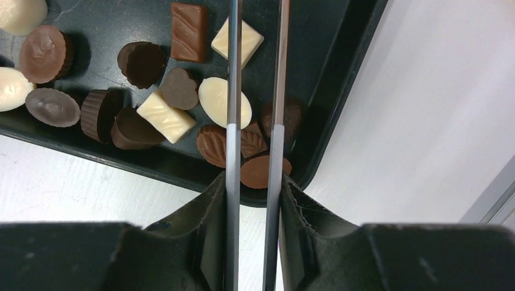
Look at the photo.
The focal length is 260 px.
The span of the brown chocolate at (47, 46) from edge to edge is 3.6cm.
